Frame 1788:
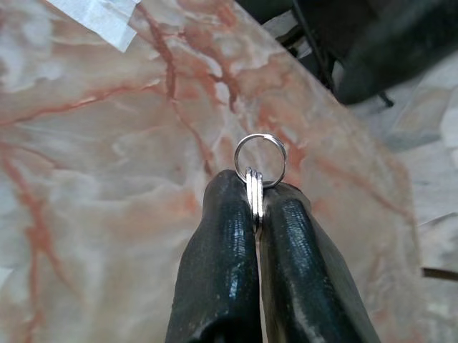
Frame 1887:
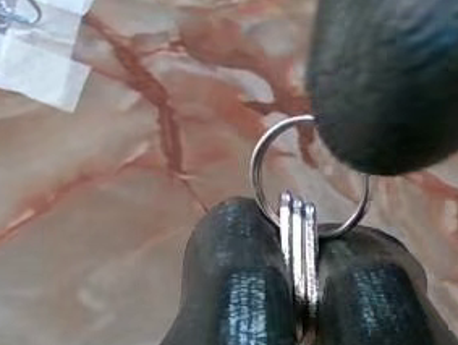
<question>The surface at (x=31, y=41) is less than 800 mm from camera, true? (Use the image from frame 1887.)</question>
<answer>yes</answer>
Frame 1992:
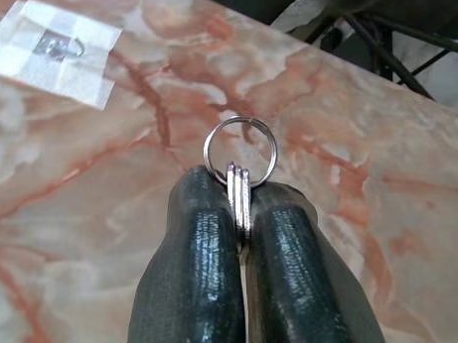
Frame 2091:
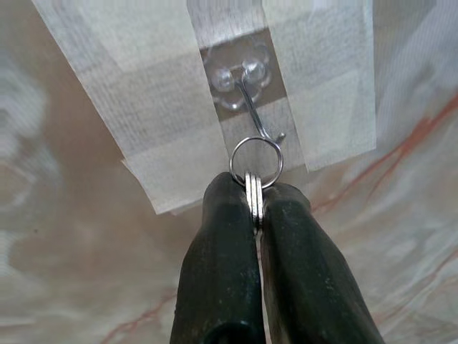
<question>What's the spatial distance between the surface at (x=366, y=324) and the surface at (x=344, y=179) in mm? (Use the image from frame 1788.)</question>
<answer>418 mm</answer>
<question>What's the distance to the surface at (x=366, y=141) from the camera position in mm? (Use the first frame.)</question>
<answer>543 mm</answer>
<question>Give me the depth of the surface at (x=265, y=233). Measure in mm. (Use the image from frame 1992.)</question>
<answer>72 mm</answer>
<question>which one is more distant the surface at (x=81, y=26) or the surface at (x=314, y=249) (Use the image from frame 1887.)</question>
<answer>the surface at (x=81, y=26)</answer>
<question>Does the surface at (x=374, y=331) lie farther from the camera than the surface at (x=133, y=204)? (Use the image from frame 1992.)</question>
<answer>no</answer>
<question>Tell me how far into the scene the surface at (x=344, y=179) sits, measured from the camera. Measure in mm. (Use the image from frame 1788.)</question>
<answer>445 mm</answer>
